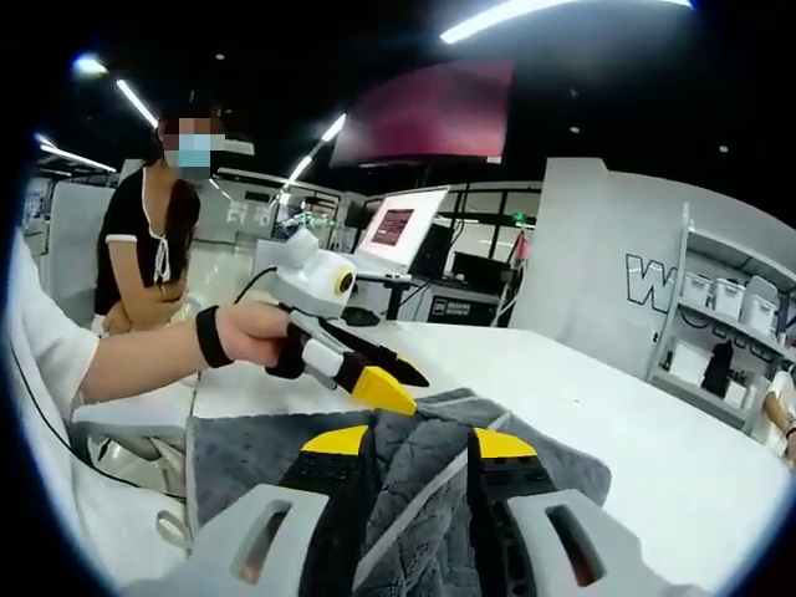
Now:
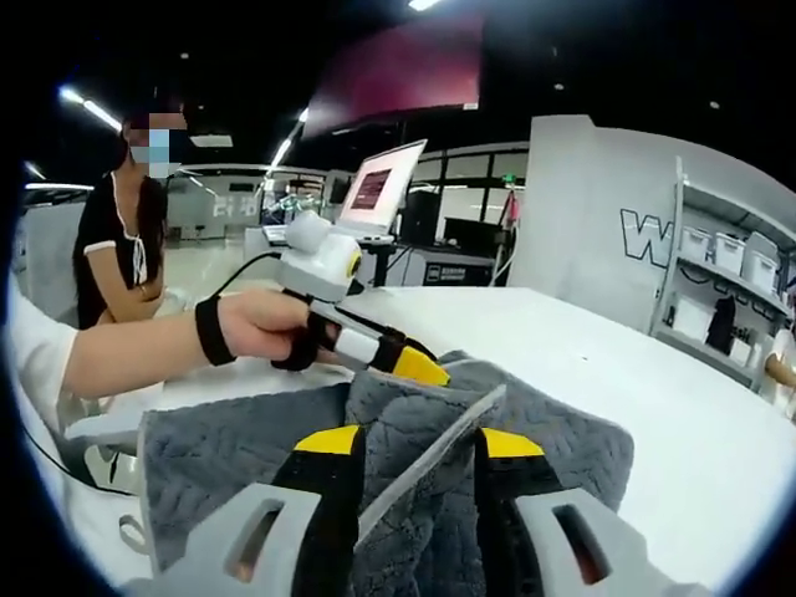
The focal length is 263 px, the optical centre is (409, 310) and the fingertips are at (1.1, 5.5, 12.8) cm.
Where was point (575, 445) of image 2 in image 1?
[559, 473]
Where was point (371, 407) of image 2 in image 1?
[396, 430]
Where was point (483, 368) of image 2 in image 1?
[487, 406]
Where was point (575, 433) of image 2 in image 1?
[561, 464]
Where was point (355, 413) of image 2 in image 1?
[381, 434]
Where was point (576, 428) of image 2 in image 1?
[563, 460]
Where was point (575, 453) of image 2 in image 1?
[559, 478]
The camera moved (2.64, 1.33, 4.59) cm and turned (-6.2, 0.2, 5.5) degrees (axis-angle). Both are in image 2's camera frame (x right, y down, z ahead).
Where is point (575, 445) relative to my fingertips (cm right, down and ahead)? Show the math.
Match in image 1: (559, 473)
Lens distortion: too large to triangulate
Depth by eye ≈ 16.4 cm
Right of the camera ≈ 13.7 cm
Down from the camera ≈ 11.2 cm
Offset = (right, down, depth) − fingertips = (13.7, 11.2, 16.4) − (1.1, 5.5, 12.8) = (12.6, 5.7, 3.6) cm
Between the fingers? no
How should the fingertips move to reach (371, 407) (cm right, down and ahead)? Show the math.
Match in image 1: (396, 430)
Lens distortion: too large to triangulate
Depth by eye ≈ 17.4 cm
Right of the camera ≈ -2.7 cm
Down from the camera ≈ 6.8 cm
Offset = (right, down, depth) − fingertips = (-2.7, 6.8, 17.4) − (1.1, 5.5, 12.8) = (-3.8, 1.3, 4.6) cm
Between the fingers? no
